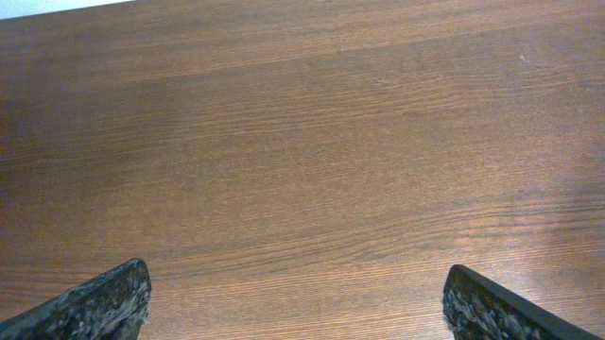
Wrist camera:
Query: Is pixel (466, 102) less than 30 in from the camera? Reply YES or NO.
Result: YES.
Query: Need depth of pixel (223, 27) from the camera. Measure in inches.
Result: Estimated at 17.7 in.
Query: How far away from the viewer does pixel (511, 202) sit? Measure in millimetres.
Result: Around 352 mm.
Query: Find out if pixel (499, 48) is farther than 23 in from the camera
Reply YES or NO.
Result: NO.
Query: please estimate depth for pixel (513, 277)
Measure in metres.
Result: The depth is 0.330 m.
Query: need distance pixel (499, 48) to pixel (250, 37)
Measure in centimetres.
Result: Around 34.3 cm.
